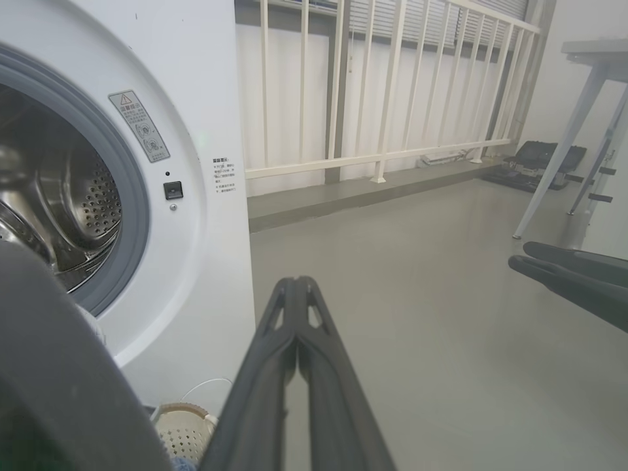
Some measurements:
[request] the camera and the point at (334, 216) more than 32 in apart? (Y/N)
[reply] Y
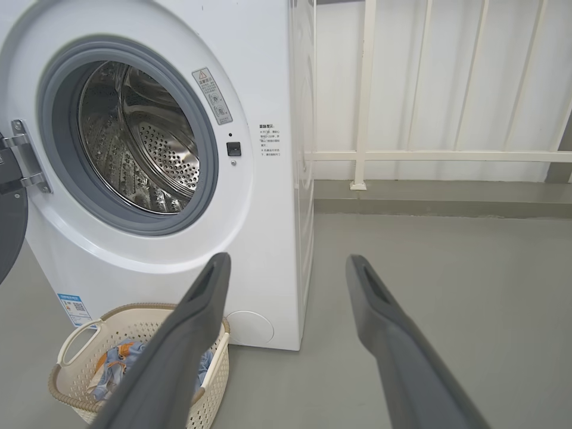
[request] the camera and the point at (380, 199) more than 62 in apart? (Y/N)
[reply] N
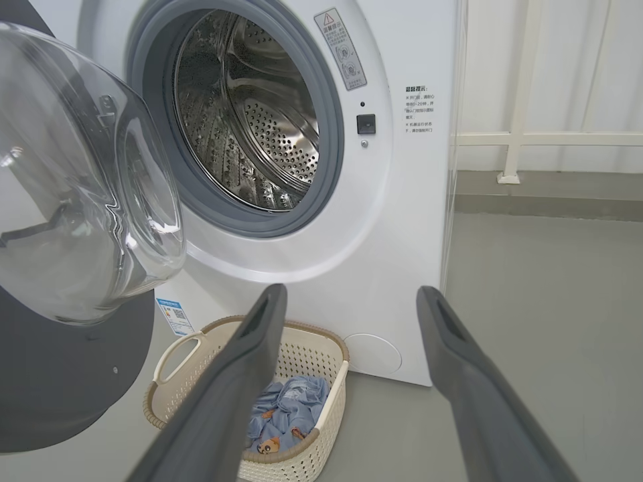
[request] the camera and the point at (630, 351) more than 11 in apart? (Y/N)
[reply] Y
